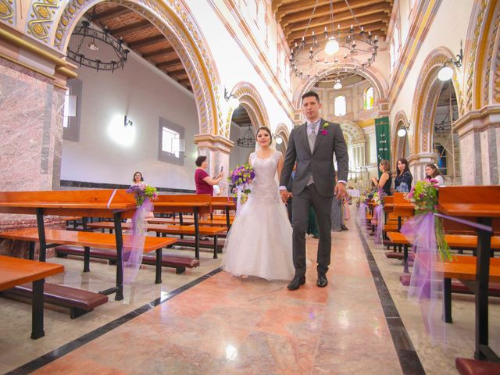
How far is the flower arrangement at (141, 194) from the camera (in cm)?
231.6
